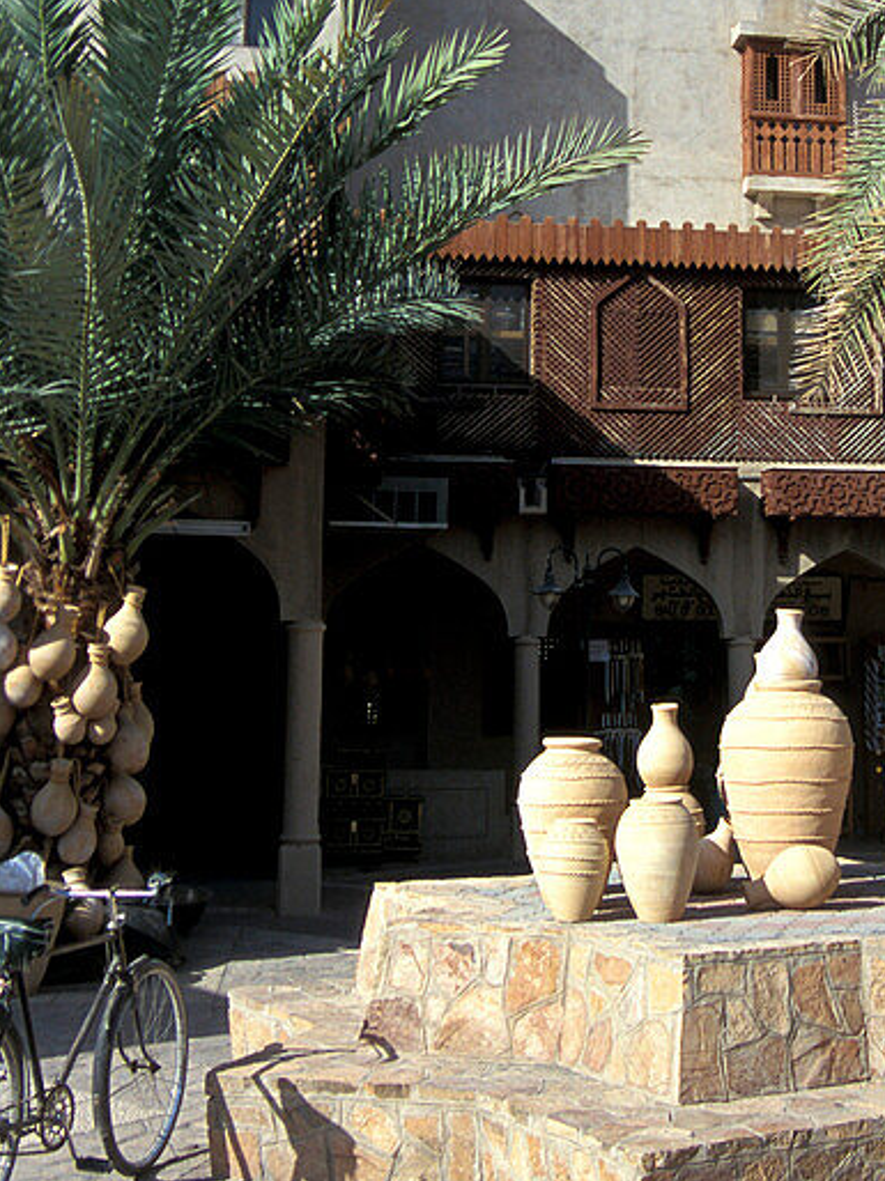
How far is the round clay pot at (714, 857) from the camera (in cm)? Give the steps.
Opposite edges: (720, 820), (709, 895)
Physical span ≈ 38.3 cm
Apparent span = √((720 - 709)² + (895 - 820)²) = 76 px
Focal length ≈ 1920 px
Depth = focal length × physical span / apparent span = 1920 × 38.3 / 76 = 967.6 cm
